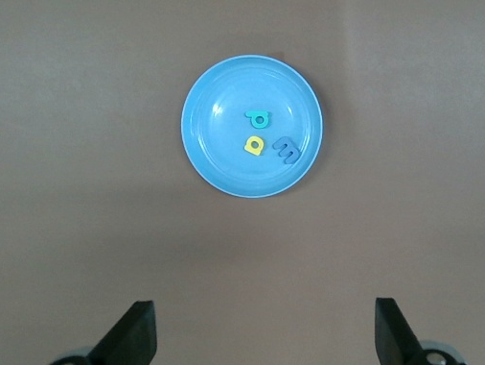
Can I get the width of the blue plate at (242,85)?
approximately 197mm
